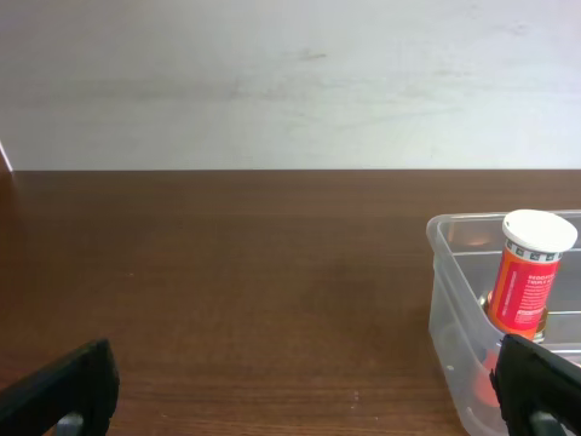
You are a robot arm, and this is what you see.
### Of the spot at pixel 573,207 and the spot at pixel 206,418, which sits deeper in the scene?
The spot at pixel 573,207

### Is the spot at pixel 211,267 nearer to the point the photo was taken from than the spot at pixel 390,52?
Yes

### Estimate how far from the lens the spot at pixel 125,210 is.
About 549 millimeters

